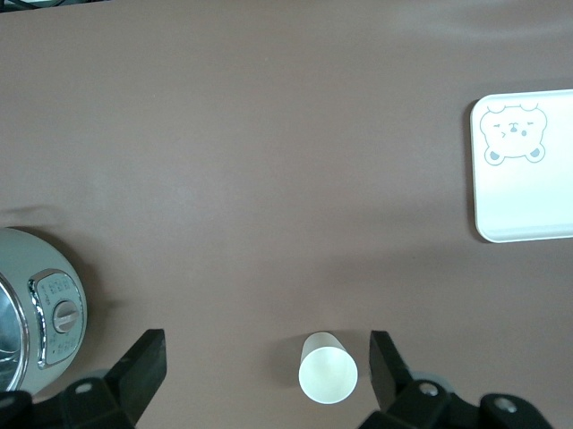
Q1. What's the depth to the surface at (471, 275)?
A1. That's 0.531 metres.

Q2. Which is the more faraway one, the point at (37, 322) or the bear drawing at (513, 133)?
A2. the bear drawing

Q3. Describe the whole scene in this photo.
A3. A camera looks down on a plain greyish-beige surface with black gripper fingers at the bottom corners. A small white cylindrical object stands between them, a pale rounded appliance with a knob sits at the left edge, and a white tray with a bear drawing lies at the upper right.

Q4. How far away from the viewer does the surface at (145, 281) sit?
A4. Close to 0.527 metres.

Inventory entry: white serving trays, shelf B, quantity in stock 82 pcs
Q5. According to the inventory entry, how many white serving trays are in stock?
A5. 82 pcs

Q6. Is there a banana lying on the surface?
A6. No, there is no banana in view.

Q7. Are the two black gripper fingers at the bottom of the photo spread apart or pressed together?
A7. Spread apart

